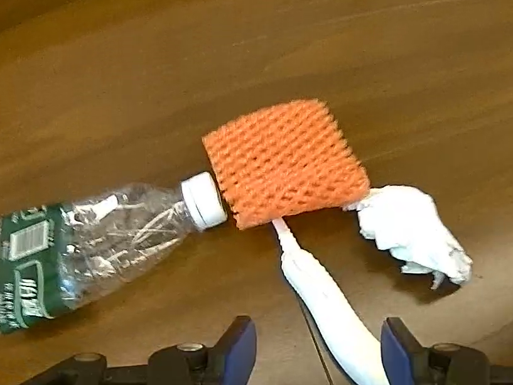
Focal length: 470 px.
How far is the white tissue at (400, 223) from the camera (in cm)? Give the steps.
Physical size ≈ 6.8 cm
Opposite edges: (378, 188), (439, 284)
Size in pixels = √((439 - 378)² + (284 - 188)²) = 114 px
Distance = focal length · physical size / size in pixels = 470 · 6.8 / 114 = 28.0 cm
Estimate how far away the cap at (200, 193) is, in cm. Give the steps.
Physical size ≈ 3.2 cm
Opposite edges: (193, 176), (213, 226)
Size in pixels = √((213 - 193)² + (226 - 176)²) = 54 px
Distance = focal length · physical size / size in pixels = 470 · 3.2 / 54 = 27.9 cm
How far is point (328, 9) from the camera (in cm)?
39.7
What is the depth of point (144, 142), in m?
0.33
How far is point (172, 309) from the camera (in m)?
0.28
